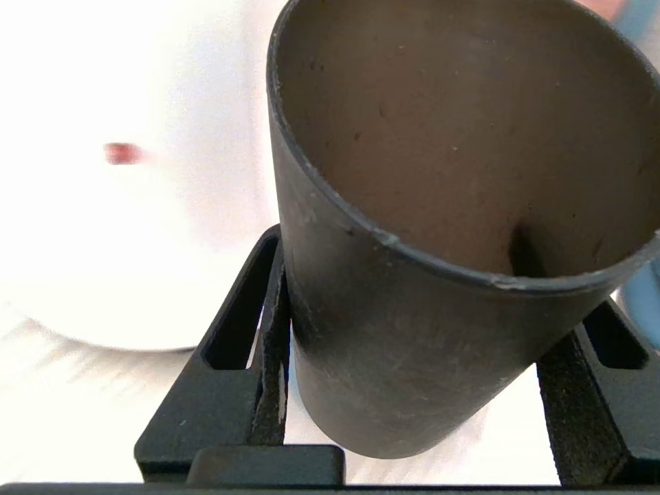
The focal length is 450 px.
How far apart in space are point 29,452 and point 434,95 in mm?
233

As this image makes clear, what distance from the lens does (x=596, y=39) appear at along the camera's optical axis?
11.1 cm

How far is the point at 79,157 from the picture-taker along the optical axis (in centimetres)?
14.2

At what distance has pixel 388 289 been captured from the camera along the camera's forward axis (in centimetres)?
8.3

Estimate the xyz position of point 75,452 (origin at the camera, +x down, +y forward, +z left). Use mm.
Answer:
(95, 212, 117)

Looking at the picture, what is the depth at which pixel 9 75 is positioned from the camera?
0.124 meters

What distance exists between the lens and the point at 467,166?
0.160 metres

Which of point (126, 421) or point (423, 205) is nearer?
point (423, 205)

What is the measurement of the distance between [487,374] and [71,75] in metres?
0.132

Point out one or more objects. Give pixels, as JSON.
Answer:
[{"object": "cup", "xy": [446, 275]}]

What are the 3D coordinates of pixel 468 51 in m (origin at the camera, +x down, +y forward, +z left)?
(-0.060, 0.136, -0.043)

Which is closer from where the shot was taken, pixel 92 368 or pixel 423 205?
pixel 423 205

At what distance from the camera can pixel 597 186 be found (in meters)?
0.117

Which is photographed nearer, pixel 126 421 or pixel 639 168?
pixel 639 168

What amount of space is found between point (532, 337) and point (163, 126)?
119mm

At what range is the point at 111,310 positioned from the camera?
0.679ft

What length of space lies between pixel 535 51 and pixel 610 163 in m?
0.040

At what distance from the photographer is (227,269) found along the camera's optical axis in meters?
0.197
